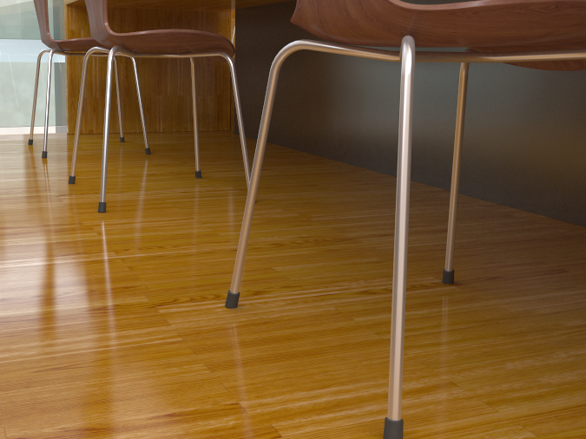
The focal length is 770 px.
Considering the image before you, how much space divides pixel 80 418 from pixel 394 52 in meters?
0.52

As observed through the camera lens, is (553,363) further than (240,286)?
No

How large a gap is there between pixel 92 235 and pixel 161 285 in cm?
36

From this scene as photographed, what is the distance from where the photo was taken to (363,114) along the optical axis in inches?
96.4

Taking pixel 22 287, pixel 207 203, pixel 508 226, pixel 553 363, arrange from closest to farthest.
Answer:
1. pixel 553 363
2. pixel 22 287
3. pixel 508 226
4. pixel 207 203

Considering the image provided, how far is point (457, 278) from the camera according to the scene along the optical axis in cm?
125

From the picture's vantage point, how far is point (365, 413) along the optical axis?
30.4 inches

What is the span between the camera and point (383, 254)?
1388 mm

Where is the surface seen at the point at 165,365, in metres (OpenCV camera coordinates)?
(-0.14, 0.16, 0.87)

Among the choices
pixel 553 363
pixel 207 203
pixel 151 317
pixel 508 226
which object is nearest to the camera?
pixel 553 363

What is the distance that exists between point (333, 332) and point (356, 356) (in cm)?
8

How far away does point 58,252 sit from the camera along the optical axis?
1.33 m

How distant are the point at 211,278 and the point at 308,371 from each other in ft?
1.24

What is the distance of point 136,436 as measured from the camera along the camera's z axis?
2.31 feet

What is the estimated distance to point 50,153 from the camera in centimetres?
267

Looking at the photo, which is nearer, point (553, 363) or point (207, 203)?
point (553, 363)

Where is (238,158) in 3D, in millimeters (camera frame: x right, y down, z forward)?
(-189, -211, 2641)

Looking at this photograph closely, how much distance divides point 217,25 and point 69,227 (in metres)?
2.17

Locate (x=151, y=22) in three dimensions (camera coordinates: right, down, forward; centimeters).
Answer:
(-63, -88, 337)

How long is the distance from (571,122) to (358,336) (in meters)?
0.93

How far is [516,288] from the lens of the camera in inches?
47.6

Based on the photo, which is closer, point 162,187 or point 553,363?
point 553,363

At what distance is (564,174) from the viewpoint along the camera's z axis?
1709 mm
